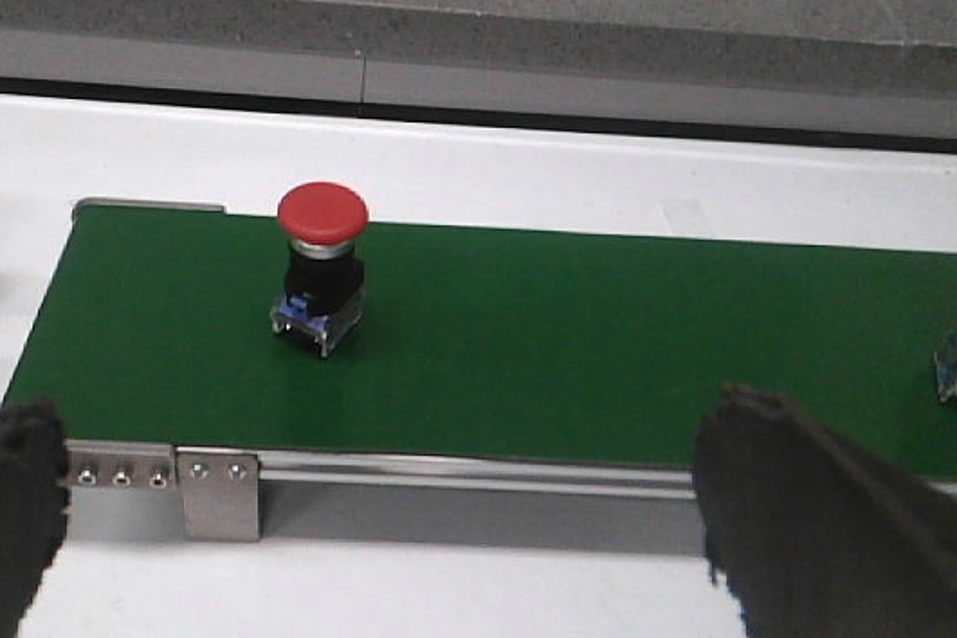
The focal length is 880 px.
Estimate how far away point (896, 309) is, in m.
0.450
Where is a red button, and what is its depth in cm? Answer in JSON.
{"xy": [321, 211], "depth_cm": 36.7}
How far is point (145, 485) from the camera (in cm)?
36.5
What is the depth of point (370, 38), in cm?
61.3
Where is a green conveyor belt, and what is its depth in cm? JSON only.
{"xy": [501, 345], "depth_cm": 41.3}
